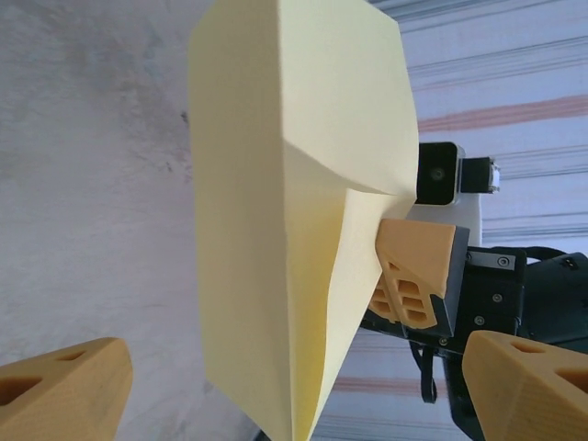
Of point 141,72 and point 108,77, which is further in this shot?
point 141,72

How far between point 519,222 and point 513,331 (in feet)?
1.883

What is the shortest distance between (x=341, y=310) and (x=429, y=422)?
756 mm

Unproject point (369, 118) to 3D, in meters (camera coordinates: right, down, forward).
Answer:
(0.031, -0.039, 0.140)

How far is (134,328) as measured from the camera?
0.310m

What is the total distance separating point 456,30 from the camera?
67.7cm

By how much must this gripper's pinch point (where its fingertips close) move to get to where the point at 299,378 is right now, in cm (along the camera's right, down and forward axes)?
(0.2, 1.6, 1.8)

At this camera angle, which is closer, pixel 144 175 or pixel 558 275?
pixel 558 275

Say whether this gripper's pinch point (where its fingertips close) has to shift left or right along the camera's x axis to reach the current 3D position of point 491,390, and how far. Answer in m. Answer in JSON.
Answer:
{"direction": "right", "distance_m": 0.046}

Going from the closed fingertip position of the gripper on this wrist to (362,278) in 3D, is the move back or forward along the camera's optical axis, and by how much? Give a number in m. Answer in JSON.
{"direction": "forward", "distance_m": 0.047}

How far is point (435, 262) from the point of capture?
15.4 cm

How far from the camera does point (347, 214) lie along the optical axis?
12.4cm

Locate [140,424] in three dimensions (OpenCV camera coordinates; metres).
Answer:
(-0.130, 0.179, 0.307)

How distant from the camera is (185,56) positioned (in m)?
0.418

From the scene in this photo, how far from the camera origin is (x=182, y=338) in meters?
0.376

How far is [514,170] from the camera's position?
2.157 ft

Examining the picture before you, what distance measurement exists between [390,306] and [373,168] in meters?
0.075

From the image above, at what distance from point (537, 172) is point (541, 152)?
3.7 cm

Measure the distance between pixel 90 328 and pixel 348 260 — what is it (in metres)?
0.230

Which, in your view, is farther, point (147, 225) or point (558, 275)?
point (147, 225)

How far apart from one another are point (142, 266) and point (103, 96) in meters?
0.150

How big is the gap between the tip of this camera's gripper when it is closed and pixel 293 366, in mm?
20

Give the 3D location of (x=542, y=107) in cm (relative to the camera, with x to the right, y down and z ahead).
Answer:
(45.7, -20.0, 64.2)

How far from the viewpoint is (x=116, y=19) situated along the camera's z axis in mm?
313

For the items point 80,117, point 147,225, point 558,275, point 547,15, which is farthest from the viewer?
point 547,15

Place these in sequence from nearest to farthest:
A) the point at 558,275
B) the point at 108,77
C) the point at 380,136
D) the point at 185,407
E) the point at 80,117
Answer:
the point at 380,136
the point at 558,275
the point at 80,117
the point at 108,77
the point at 185,407

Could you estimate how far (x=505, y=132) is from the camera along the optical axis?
660mm
